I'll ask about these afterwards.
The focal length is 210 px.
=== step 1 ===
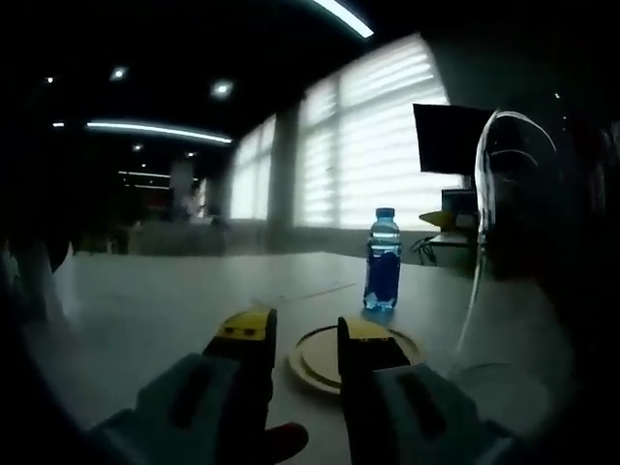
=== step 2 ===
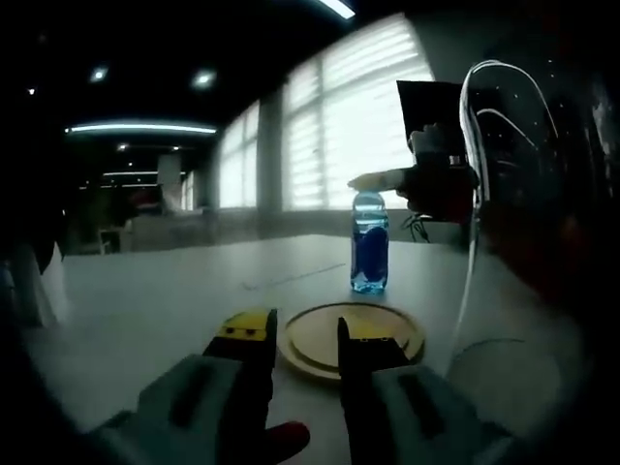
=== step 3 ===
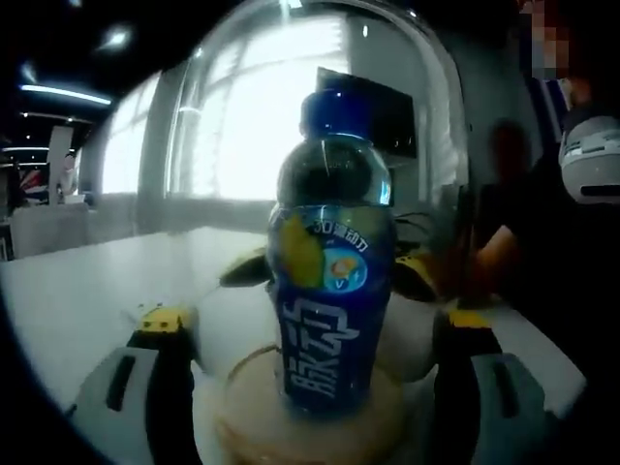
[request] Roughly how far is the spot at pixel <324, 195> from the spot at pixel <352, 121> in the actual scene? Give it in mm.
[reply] 39 millimeters
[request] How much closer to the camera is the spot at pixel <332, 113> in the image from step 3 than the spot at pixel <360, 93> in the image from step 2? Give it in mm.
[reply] 1431 millimeters
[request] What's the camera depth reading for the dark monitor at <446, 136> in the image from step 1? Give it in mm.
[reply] 776 millimeters
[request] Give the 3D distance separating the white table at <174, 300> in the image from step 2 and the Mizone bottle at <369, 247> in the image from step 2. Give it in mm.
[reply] 362 millimeters
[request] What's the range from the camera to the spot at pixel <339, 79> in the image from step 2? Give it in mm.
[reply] 1665 millimeters
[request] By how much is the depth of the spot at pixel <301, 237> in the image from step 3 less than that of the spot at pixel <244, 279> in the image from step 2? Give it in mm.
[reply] 366 millimeters
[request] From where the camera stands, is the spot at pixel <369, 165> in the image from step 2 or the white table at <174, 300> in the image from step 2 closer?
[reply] The white table at <174, 300> in the image from step 2
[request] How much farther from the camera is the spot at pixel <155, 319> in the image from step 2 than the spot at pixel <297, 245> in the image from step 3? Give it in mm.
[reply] 132 millimeters
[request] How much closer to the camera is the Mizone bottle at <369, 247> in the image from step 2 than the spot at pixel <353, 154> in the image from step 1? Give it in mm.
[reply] 1471 millimeters
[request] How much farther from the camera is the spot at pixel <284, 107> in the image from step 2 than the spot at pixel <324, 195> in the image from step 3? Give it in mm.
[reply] 2214 millimeters
